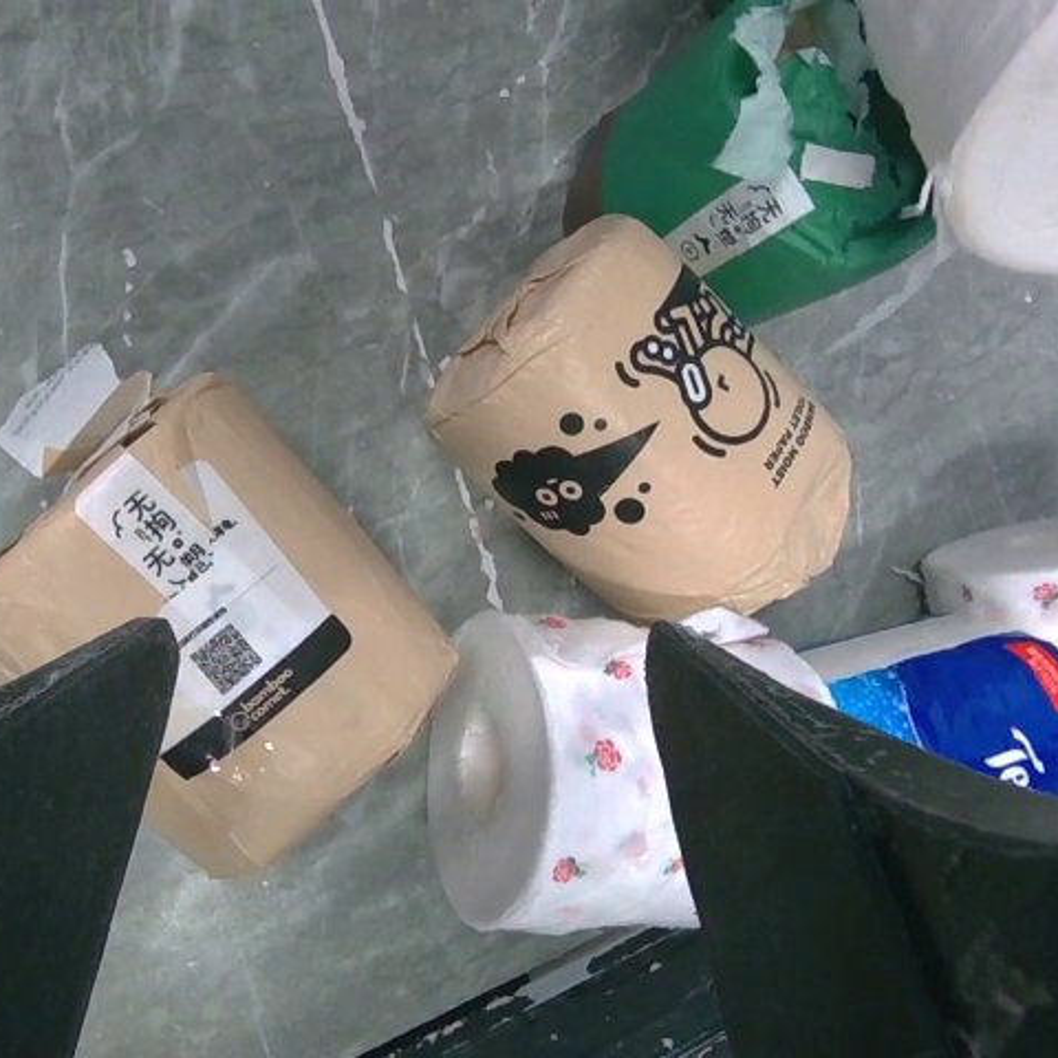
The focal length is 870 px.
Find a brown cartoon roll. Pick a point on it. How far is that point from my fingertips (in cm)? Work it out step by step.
Where the fingertips would meet: at (448, 643), depth ≈ 14.9 cm
Brown cartoon roll: at (616, 408), depth ≈ 27.2 cm
Ahead = object depth - fingertip depth = 27.2 - 14.9 = 12.3 cm
Right of the fingertips ≈ 5.4 cm
Down from the fingertips ≈ -5.8 cm
Distance = √(ahead² + right² + down²) = √(12.3² + 5.4² + (-5.8)²) = 14.6 cm
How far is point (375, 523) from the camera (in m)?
0.346
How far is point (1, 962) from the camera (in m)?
0.083
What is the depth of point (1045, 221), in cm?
20.8
